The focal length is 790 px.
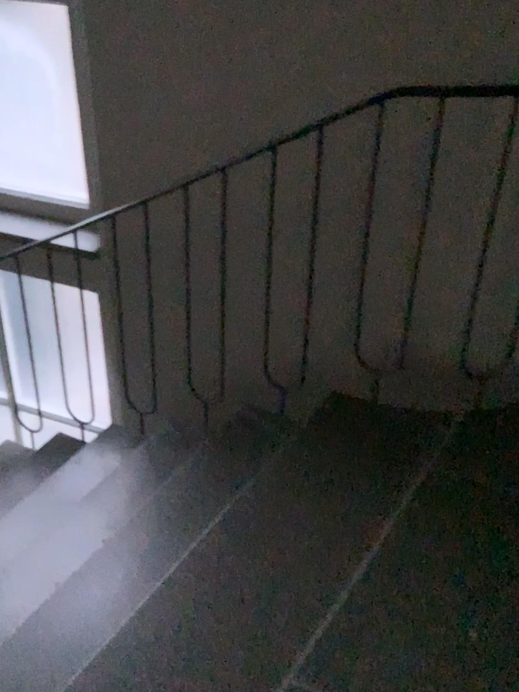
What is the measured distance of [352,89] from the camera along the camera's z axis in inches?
93.8

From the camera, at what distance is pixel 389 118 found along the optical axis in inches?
91.8

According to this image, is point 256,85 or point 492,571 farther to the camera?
point 256,85

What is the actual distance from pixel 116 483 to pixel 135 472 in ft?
0.22

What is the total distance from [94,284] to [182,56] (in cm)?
110

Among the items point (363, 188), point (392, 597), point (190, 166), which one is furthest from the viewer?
point (190, 166)

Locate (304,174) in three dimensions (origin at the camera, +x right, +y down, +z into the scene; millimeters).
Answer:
(148, -568, 2592)

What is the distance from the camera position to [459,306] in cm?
261

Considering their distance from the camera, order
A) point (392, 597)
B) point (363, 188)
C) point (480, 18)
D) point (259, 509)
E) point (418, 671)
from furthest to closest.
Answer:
point (363, 188), point (480, 18), point (259, 509), point (392, 597), point (418, 671)

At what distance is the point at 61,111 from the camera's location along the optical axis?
309cm

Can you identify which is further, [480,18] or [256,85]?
[256,85]

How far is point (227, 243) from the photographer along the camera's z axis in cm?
281

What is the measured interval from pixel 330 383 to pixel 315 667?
4.71 ft

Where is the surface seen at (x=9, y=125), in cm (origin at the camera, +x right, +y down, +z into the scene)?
(-104, -92, 324)

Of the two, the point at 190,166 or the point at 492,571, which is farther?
the point at 190,166

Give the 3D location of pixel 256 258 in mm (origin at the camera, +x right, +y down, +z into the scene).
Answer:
(-11, -312, 2811)

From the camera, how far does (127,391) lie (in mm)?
3169

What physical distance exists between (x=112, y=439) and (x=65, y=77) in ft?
4.63

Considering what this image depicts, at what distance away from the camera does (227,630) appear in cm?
166

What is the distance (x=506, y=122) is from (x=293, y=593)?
1256mm

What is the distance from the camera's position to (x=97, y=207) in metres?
3.10

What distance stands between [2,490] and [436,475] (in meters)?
1.67

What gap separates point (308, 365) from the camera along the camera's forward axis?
2917 mm
